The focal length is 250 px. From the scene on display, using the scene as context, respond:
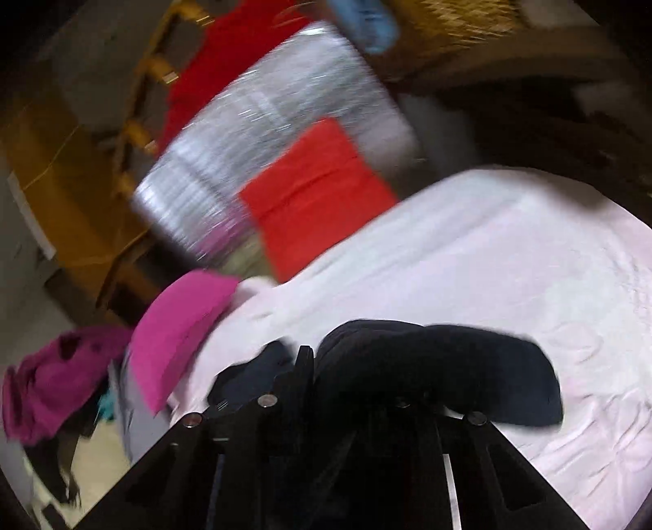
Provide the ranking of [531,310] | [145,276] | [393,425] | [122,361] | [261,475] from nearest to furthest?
[261,475] < [393,425] < [531,310] < [122,361] < [145,276]

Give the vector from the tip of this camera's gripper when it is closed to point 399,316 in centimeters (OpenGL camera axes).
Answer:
(8.9, -0.3, -18.5)

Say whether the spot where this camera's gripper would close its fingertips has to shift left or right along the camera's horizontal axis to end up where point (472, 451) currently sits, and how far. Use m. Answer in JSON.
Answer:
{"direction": "right", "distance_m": 0.041}

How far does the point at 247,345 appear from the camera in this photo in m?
0.506

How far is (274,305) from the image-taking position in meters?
0.558

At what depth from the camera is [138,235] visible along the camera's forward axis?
31.62 inches

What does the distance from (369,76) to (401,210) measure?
46.2 centimetres

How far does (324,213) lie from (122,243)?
2.643 feet

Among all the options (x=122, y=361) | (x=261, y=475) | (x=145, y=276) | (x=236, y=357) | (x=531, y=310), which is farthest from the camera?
(x=145, y=276)

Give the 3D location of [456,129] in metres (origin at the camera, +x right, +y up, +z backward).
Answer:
(0.419, 0.519, -0.635)

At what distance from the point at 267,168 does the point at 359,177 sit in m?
0.305

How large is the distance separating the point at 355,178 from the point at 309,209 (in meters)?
0.144

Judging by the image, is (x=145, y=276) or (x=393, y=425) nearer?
(x=393, y=425)

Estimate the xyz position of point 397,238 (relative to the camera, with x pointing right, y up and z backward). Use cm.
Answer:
(12.5, 8.9, -45.0)

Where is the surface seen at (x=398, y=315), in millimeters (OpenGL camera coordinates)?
(89, -38, -317)

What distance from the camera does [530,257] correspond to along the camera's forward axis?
22.9 centimetres

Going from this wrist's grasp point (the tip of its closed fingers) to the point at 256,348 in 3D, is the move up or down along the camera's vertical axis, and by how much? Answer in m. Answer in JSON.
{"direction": "down", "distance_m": 0.094}

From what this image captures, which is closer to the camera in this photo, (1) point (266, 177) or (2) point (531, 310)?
(2) point (531, 310)

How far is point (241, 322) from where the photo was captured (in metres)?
0.534

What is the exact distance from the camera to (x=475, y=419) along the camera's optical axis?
6.5 cm

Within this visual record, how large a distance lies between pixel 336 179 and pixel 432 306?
46.1 cm

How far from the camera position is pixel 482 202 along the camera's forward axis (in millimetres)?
353

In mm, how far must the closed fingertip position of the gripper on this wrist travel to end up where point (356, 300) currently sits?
270

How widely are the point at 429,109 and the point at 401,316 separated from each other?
701 mm

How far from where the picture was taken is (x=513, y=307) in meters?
0.213

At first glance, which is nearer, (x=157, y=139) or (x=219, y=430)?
(x=219, y=430)

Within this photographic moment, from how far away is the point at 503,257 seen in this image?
258 mm
